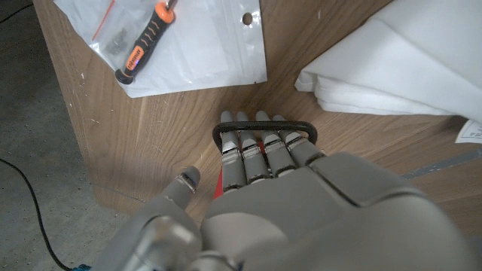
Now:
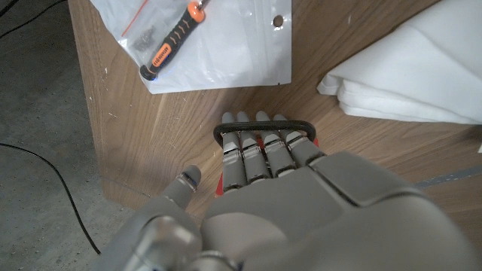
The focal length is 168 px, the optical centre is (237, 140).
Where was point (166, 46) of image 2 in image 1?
[138, 48]
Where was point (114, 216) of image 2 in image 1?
[108, 222]
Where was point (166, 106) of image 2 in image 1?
[148, 109]
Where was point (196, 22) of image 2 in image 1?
[166, 23]
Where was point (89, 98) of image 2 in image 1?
[69, 105]
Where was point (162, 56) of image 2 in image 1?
[135, 59]
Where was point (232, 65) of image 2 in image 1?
[207, 65]
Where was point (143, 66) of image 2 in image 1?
[118, 70]
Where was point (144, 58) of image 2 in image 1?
[118, 61]
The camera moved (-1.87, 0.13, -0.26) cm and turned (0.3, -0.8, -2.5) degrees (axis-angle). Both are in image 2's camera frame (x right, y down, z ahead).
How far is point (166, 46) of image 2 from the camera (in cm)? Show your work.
Same point in image 1: (138, 48)
Lens distortion: small, but non-square pixels can throw off triangulation
Depth ~ 16.1 cm
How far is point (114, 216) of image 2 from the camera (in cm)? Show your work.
Same point in image 1: (108, 222)
Lens distortion: small, but non-square pixels can throw off triangulation
Depth ~ 64.2 cm
